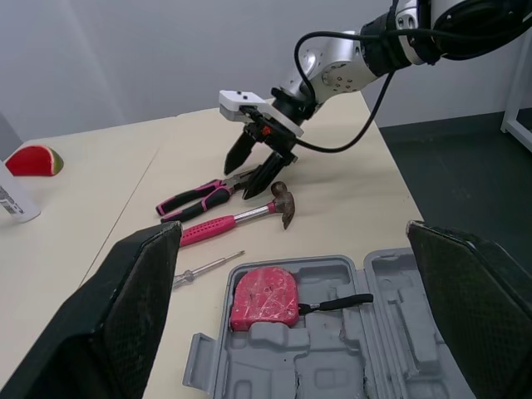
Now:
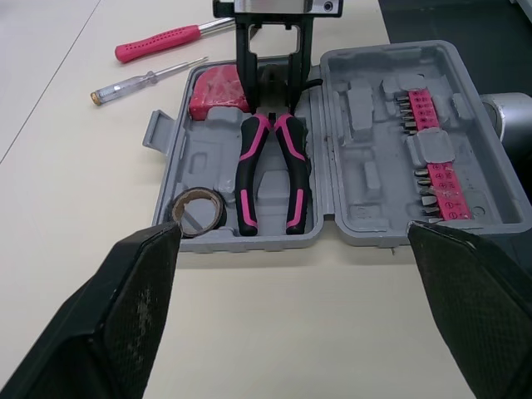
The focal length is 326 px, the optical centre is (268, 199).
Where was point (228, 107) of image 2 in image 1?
[272, 323]
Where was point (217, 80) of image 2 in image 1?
[258, 287]
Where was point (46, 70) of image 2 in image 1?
[85, 256]
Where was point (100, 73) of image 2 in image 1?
hidden
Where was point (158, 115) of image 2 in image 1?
[199, 340]
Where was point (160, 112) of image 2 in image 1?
[200, 336]
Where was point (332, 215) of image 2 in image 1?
out of view
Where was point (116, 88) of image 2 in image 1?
hidden
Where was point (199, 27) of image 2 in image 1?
[235, 217]
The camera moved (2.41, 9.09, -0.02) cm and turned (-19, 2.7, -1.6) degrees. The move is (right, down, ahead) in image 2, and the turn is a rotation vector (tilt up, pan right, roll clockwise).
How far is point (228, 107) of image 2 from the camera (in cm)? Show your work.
Same point in image 1: (272, 323)
Lens distortion: small
Corrected for the turn = (272, 323) rotated by (19, -2.7, 1.6) degrees = (255, 209)
Disparity in y = 209 - 107 = 102 px
Pixels from centre = 209 - 199 = 10 px
Depth = (focal length * move down - pixels from centre * move ahead) / disparity = (326 * 9.09 - 10 * (-0.02)) / 102 = (2963.34 - (-0.2)) / 102 = 2963.54 / 102 = 29.1 cm
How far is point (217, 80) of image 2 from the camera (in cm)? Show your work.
Same point in image 1: (258, 287)
Lens distortion: small
Corrected for the turn = (258, 287) rotated by (19, -2.7, 1.6) degrees = (242, 176)
Disparity in y = 176 - 80 = 96 px
Pixels from centre = 176 - 199 = -23 px
Depth = (focal length * move down - pixels from centre * move ahead) / disparity = (326 * 9.09 - (-23) * (-0.02)) / 96 = (2963.34 - 0.46) / 96 = 2962.88 / 96 = 30.9 cm
